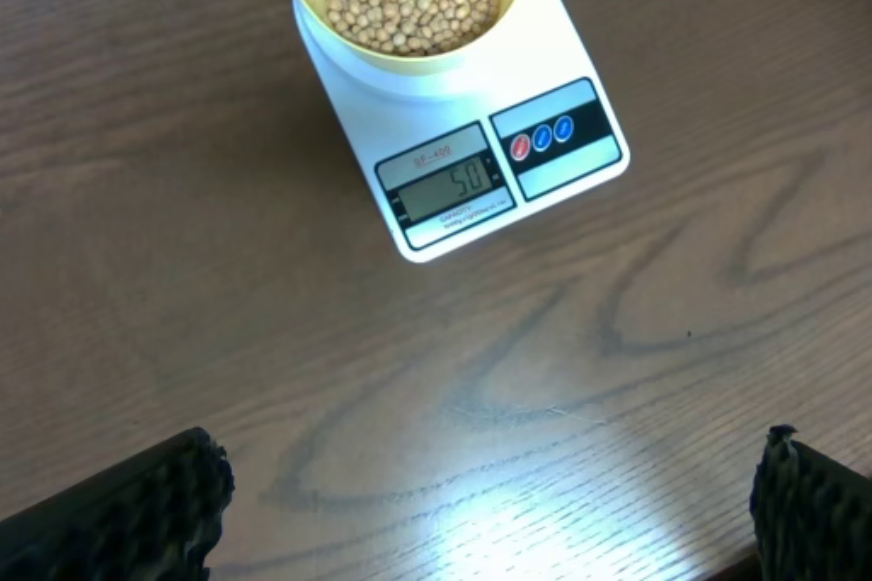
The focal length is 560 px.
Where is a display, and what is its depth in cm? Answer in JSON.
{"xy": [460, 181], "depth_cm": 32.2}
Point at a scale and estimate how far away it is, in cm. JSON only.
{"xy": [486, 138], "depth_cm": 32.4}
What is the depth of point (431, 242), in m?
0.319
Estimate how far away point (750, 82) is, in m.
0.369
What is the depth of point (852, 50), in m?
0.379
